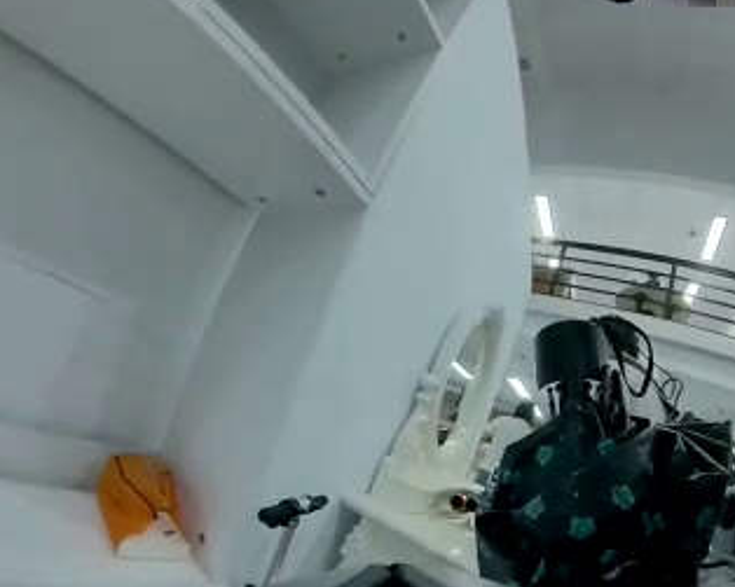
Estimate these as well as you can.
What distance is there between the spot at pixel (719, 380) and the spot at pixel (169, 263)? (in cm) 498.4 cm
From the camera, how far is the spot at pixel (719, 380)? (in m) 2.909 m
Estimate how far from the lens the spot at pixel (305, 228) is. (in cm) 54.8 cm
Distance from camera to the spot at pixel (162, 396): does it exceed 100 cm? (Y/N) N
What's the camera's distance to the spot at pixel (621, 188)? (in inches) 187.7 in
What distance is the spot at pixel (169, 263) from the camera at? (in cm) 56.0 cm
